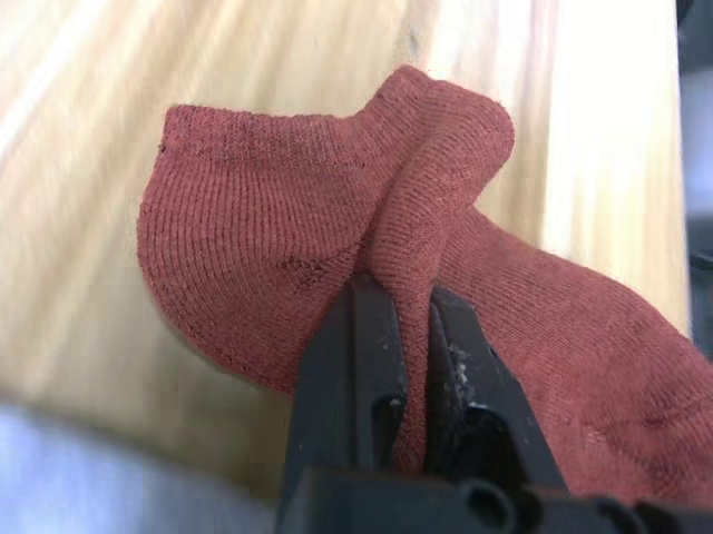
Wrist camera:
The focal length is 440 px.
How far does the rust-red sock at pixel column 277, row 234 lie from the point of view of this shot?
The z-distance from the camera to the rust-red sock at pixel column 277, row 234 is 0.099 m.
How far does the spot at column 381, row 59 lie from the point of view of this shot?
The z-distance from the camera to the spot at column 381, row 59 is 0.149 m.
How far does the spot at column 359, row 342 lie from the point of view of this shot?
The z-distance from the camera to the spot at column 359, row 342 is 0.069 m.
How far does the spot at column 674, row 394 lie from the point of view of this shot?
The z-distance from the camera to the spot at column 674, row 394 is 0.099 m.
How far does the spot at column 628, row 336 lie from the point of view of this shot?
The z-distance from the camera to the spot at column 628, row 336 is 0.105 m.
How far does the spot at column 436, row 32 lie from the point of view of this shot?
The z-distance from the camera to the spot at column 436, row 32 is 0.156 m.
